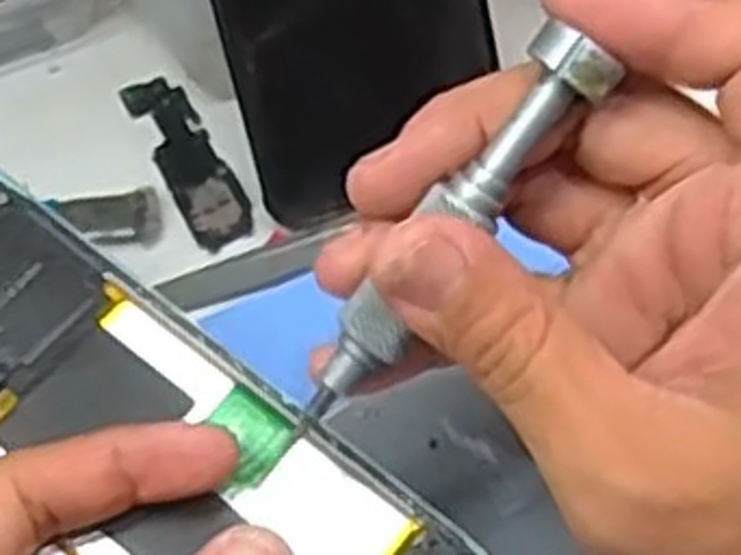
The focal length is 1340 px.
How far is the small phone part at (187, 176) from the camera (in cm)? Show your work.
Opposite edges: (146, 82), (232, 244)
True span ≈ 5.8 cm
Apparent span = √((232 − 146)² + (244 − 82)²) = 183 px
Distance from the camera = focal length × true span ÷ apparent span = 1340 × 5.8 ÷ 183 = 42.5 cm
